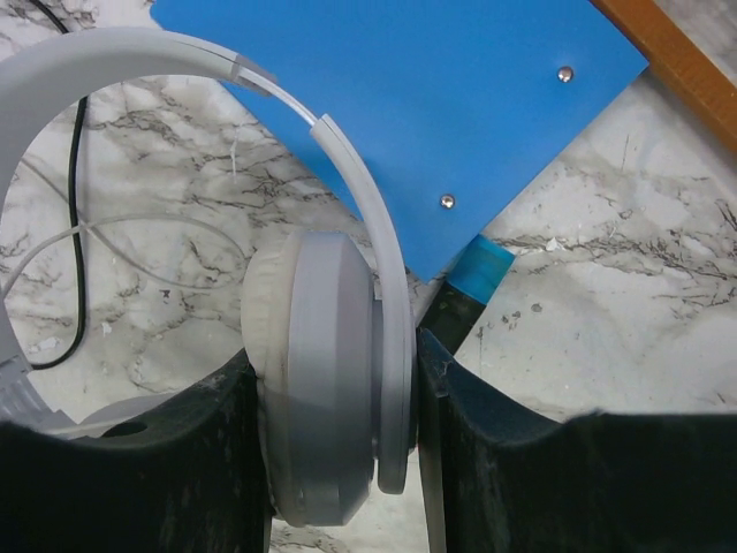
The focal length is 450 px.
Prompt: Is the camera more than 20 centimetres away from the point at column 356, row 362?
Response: no

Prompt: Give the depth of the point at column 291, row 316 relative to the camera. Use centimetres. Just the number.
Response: 10.5

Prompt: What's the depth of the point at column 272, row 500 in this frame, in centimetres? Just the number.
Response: 9.4

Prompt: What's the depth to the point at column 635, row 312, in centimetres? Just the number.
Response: 26.0

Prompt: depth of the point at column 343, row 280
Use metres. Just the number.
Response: 0.112

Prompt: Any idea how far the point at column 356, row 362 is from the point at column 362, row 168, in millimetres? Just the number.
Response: 52

